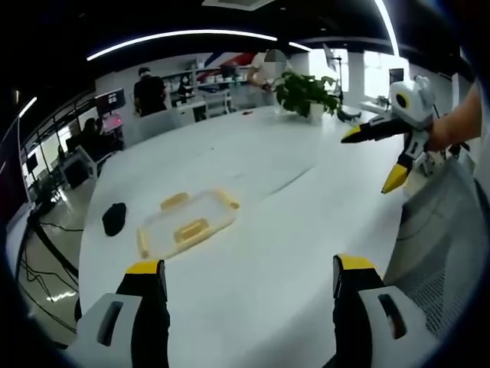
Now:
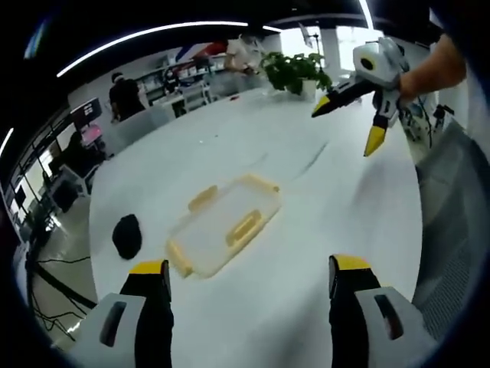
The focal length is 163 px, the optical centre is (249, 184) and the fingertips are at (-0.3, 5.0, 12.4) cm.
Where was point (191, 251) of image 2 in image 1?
[152, 239]
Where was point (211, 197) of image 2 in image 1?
[182, 201]
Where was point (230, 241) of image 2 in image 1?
[177, 239]
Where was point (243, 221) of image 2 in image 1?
[190, 225]
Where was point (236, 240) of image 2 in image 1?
[184, 239]
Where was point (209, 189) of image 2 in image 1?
[178, 195]
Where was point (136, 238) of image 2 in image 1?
[120, 221]
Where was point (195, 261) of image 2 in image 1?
[152, 247]
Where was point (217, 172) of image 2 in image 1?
[200, 180]
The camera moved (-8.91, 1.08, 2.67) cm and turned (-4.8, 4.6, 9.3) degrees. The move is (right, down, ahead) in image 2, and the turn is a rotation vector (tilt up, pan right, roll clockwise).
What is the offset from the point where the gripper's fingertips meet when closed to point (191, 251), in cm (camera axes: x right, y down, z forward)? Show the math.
In image 1: (152, 239)
Lens distortion: too large to triangulate
Estimated depth ~ 21.4 cm
Right of the camera ~ -8.5 cm
Down from the camera ~ 9.7 cm
From the fingertips = (right, down, depth) - fingertips = (-8.5, 9.7, 21.4) - (-0.3, 5.0, 12.4) = (-8.2, 4.7, 9.0) cm
Between the fingers? no
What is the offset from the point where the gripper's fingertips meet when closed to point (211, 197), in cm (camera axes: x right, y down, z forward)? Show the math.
In image 1: (182, 201)
Lens distortion: too large to triangulate
Estimated depth ~ 27.4 cm
Right of the camera = (x - centre x) * depth / focal length = (211 - 249) * 27.4 / 163 = -6.4 cm
Down from the camera = (y - centre y) * depth / focal length = (197 - 184) * 27.4 / 163 = 2.2 cm
From the fingertips = (right, down, depth) - fingertips = (-6.4, 2.2, 27.4) - (-0.3, 5.0, 12.4) = (-6.1, -2.8, 15.0) cm
Between the fingers? no
